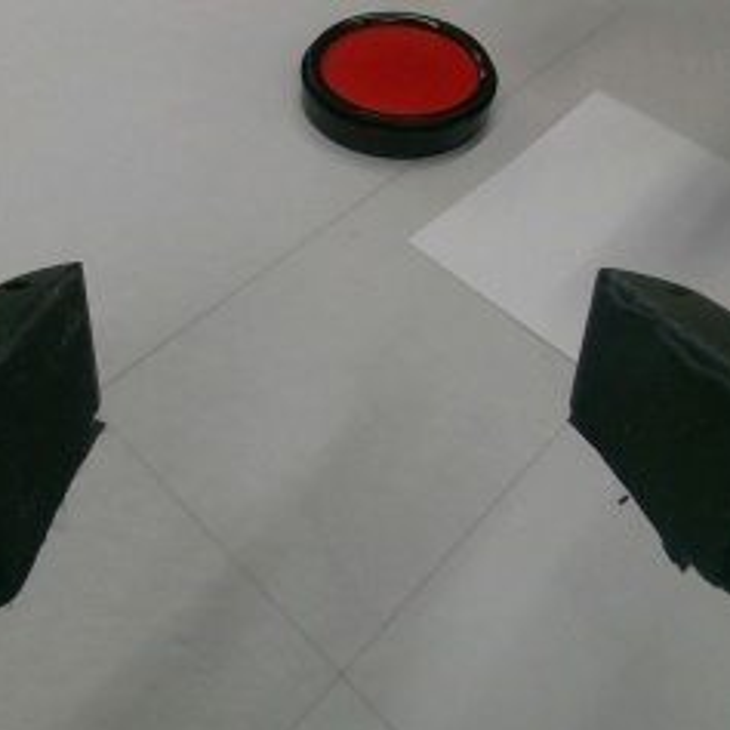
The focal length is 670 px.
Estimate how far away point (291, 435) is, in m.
0.171
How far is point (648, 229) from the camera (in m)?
0.211
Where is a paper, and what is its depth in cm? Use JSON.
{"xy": [617, 195], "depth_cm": 21.8}
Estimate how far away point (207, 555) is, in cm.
15.4
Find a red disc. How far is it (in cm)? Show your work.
Pixel: (398, 69)
Opposite edges: (321, 70), (478, 70)
Size in pixels = 478 − 321 = 157 px
True size ≈ 5.6 cm
Depth = focal length × true size ÷ size in pixels = 670 × 5.6 ÷ 157 = 23.9 cm
